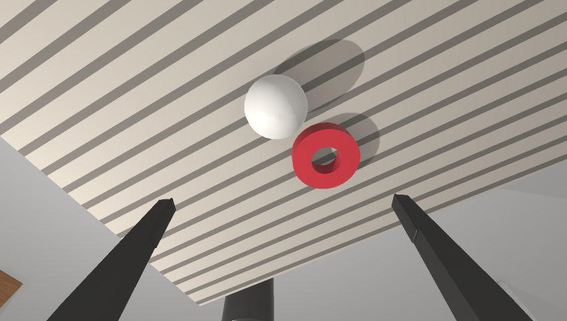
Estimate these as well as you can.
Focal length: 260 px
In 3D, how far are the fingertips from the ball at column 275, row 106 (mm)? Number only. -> 108
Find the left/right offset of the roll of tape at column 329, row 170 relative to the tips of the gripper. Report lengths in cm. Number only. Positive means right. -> 5.3
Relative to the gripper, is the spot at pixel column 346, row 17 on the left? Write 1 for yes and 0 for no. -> 0
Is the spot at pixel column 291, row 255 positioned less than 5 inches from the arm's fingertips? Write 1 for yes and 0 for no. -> 0
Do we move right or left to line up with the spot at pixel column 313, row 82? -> right
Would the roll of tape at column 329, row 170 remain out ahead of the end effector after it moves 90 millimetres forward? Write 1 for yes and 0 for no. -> 1
